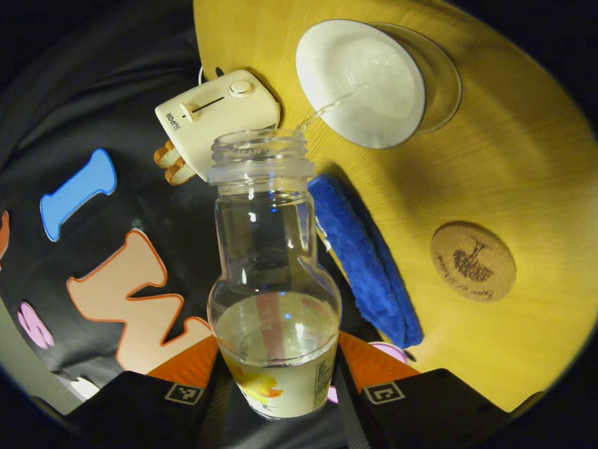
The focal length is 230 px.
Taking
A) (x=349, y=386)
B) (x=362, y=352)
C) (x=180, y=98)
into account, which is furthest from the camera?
(x=180, y=98)

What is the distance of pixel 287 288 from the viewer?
0.267 ft

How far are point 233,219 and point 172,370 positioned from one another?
3.51 inches

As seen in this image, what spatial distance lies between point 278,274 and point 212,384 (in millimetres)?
68

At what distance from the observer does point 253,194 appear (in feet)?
0.248

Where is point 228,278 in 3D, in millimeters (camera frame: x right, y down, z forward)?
(-28, 24, 84)

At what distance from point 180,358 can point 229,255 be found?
0.075 meters

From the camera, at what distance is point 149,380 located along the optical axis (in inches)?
2.26

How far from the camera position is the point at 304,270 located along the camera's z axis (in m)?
0.085

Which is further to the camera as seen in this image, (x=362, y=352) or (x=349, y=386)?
(x=362, y=352)

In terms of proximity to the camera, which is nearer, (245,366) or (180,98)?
(245,366)

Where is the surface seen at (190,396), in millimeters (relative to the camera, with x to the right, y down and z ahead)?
(-40, 75, 54)

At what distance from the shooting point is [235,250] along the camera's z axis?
80 millimetres

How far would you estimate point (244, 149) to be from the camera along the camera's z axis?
0.238 feet

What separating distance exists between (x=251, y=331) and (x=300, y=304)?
0.023m

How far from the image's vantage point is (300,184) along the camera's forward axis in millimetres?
81

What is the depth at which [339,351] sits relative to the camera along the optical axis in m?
0.105
